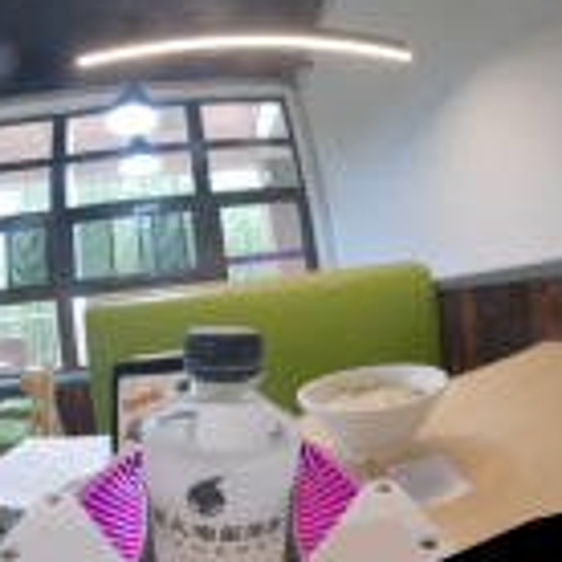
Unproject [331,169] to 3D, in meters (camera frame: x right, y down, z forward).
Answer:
(0.445, -0.925, 2.849)

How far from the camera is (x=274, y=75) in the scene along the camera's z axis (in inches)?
127.10

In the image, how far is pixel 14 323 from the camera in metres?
2.263

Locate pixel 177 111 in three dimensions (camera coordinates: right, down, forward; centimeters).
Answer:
(-94.8, -167.3, 310.2)

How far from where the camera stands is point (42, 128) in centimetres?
251.3

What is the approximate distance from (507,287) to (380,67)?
1.586m

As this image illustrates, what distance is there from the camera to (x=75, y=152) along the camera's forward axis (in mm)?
2650

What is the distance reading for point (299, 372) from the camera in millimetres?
1259

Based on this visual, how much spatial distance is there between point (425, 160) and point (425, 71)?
1.646 ft

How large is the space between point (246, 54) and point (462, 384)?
328.2cm

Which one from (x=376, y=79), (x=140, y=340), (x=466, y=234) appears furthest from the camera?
(x=376, y=79)

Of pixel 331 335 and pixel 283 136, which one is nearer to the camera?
pixel 331 335

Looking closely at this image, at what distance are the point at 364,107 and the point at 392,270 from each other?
4.538 feet

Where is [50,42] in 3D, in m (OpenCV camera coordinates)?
(-1.717, -1.996, 1.910)

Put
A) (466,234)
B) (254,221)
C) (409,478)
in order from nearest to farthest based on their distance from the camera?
1. (409,478)
2. (466,234)
3. (254,221)

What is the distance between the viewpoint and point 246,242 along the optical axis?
125.75 inches

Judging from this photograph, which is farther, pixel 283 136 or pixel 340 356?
pixel 283 136

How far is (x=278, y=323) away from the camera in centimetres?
126.6

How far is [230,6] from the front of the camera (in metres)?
2.197

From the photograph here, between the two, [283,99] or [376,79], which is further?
[283,99]

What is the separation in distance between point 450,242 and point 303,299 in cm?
87.8

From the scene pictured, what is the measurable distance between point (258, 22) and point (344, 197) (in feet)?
5.566

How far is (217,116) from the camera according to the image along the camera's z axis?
10.672ft
